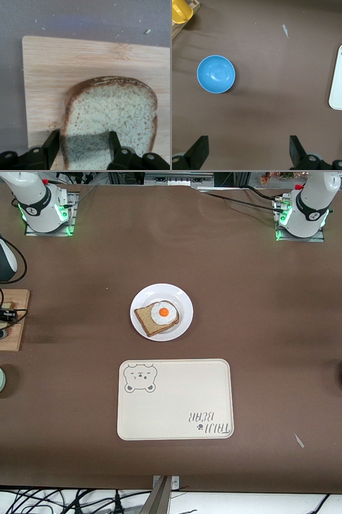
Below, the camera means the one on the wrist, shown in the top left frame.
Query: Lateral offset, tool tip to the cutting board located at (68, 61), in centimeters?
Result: left by 1.5
